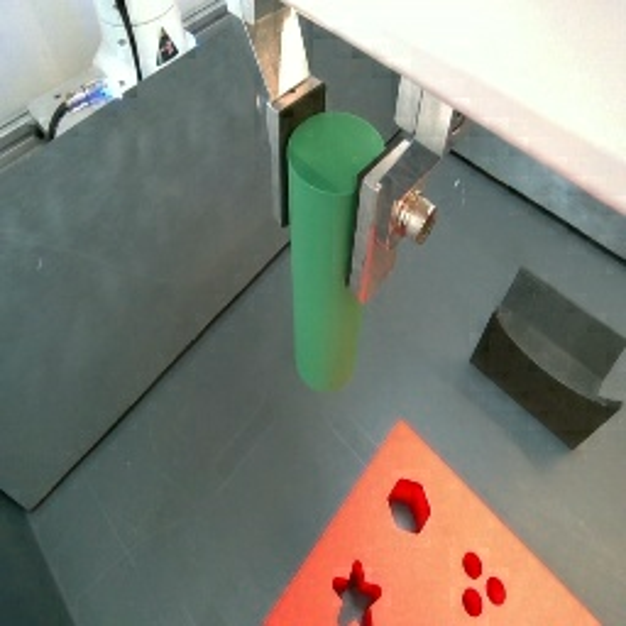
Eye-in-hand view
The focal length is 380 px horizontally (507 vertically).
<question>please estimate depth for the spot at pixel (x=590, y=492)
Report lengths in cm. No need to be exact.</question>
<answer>37 cm.</answer>
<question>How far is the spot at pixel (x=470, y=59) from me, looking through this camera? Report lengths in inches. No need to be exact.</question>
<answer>3 in.</answer>
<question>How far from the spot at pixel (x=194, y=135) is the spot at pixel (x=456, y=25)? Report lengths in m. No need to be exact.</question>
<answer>0.35 m.</answer>
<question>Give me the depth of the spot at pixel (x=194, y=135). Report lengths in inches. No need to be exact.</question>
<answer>15 in.</answer>
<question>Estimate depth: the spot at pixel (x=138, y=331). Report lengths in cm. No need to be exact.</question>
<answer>41 cm.</answer>
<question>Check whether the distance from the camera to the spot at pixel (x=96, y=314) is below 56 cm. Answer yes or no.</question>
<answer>Yes.</answer>
